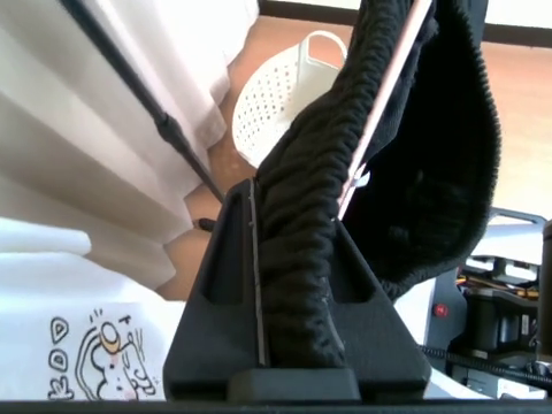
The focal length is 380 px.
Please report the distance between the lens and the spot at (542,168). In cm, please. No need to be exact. 134cm
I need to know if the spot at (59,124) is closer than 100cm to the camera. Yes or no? yes
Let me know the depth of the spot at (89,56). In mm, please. 691mm
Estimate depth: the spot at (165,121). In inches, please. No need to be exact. 21in
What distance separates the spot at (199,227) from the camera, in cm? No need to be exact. 135cm
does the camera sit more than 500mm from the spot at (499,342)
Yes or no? yes
